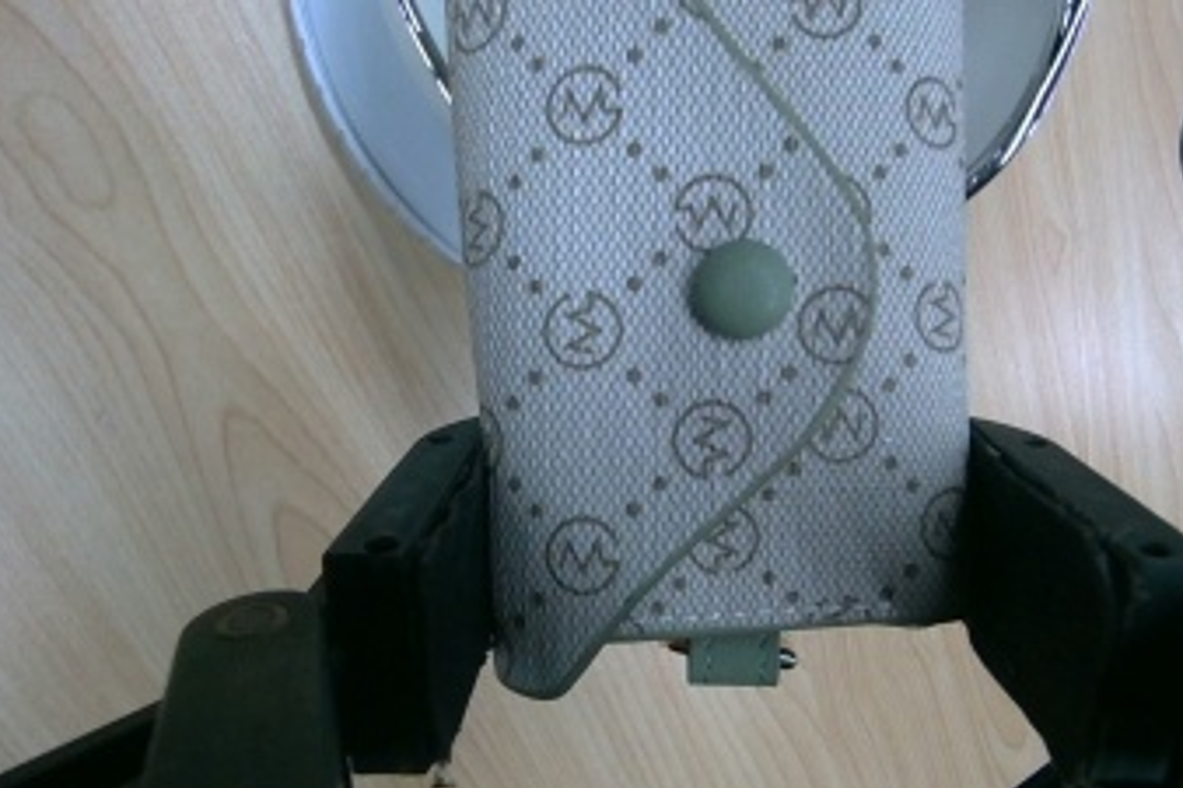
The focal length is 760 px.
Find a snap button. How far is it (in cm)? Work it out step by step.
Position in the image: (743, 285)
Edges: (704, 326), (778, 252)
Apparent span = sqrt((778 - 704)^2 + (326 - 252)^2) = 105 px
True span ≈ 1.0 cm
Distance from the camera = focal length * true span / apparent span = 760 * 1.0 / 105 = 7.2 cm
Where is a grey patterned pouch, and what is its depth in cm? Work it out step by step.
Position in the image: (708, 330)
Edges: (478, 348), (964, 342)
Apparent span = sqrt((964 - 478)^2 + (348 - 342)^2) = 486 px
True span ≈ 5.1 cm
Distance from the camera = focal length * true span / apparent span = 760 * 5.1 / 486 = 8.0 cm
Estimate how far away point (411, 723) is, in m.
0.07
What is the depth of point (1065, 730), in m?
0.07
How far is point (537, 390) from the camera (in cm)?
7.7
